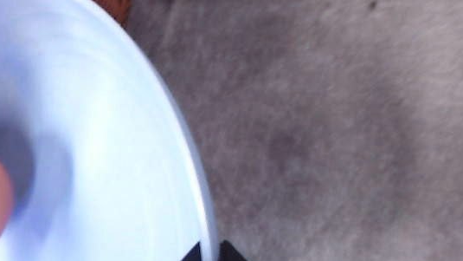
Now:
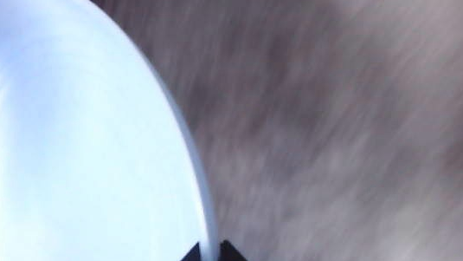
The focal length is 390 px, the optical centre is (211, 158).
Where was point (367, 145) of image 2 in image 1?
[359, 240]
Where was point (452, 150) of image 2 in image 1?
[436, 255]
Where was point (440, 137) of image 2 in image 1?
[425, 242]
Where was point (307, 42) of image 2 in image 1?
[309, 140]
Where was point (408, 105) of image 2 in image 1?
[397, 209]
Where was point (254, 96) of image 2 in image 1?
[257, 181]
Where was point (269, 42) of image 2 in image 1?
[275, 134]
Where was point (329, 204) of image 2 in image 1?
out of view
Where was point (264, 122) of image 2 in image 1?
[264, 206]
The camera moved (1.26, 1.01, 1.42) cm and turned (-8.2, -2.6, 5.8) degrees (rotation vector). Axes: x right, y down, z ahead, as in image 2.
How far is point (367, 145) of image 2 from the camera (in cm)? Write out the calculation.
In image 1: (359, 240)
Lens distortion: small
Corrected for the turn = (359, 240) rotated by (8.2, 2.6, -5.8) degrees = (382, 168)
Parallax in y = 168 - 145 = 23 px
Pixels from centre = 168 - 158 = 10 px
Depth = (focal length · move down - pixels from centre · move ahead) / parallax = (390 · 1.01 - 10 · 1.42) / 23 = (393.9 - 14.2) / 23 = 379.7 / 23 = 16.5 cm
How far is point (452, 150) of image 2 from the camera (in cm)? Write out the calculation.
In image 1: (436, 255)
Lens distortion: small
Corrected for the turn = (436, 255) rotated by (8.2, 2.6, -5.8) degrees = (461, 175)
Parallax in y = 175 - 150 = 25 px
Pixels from centre = 175 - 158 = 17 px
Depth = (focal length · move down - pixels from centre · move ahead) / parallax = (390 · 1.01 - 17 · 1.42) / 25 = (393.9 - 24.14) / 25 = 369.76 / 25 = 14.8 cm
